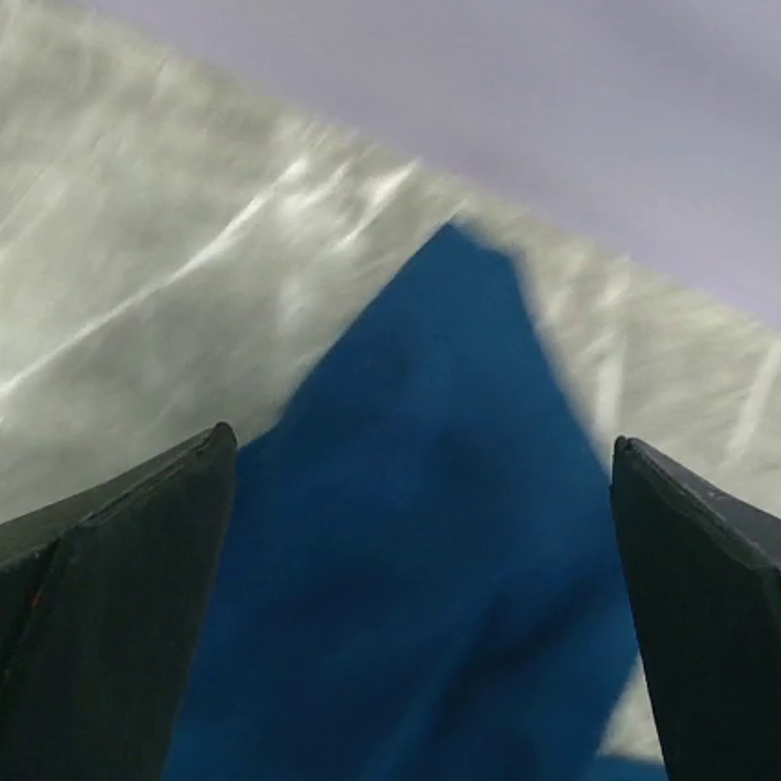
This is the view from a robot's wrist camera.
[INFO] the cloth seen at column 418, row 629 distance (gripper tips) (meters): 0.087
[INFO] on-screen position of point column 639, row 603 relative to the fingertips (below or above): below
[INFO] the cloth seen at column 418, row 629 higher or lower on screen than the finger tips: lower
